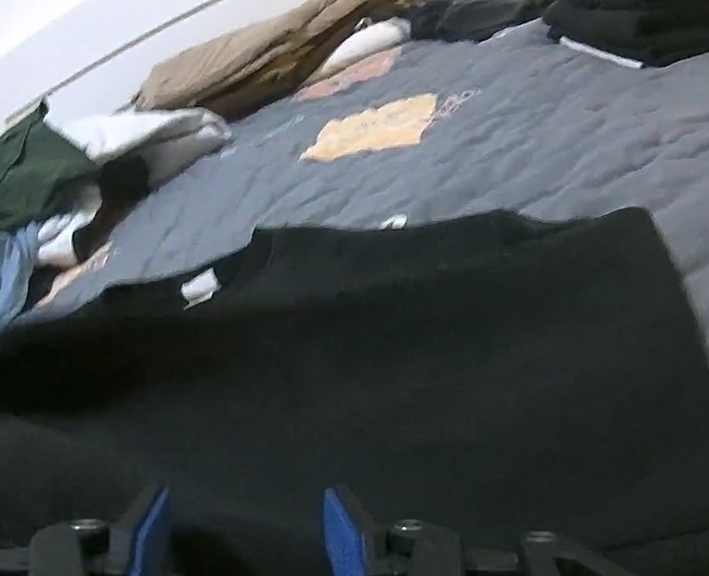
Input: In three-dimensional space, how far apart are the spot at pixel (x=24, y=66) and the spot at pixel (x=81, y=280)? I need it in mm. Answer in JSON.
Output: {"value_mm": 1218}
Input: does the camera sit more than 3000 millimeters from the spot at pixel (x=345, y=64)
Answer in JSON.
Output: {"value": false}
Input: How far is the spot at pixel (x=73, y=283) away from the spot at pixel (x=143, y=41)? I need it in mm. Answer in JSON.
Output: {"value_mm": 1071}
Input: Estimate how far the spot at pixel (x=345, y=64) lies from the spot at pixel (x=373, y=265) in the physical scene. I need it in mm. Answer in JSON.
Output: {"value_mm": 1037}
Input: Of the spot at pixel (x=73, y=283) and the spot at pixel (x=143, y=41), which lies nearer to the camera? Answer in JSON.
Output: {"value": "spot at pixel (x=73, y=283)"}
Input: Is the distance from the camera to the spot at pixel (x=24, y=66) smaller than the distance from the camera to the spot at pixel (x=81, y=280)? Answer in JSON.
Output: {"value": false}
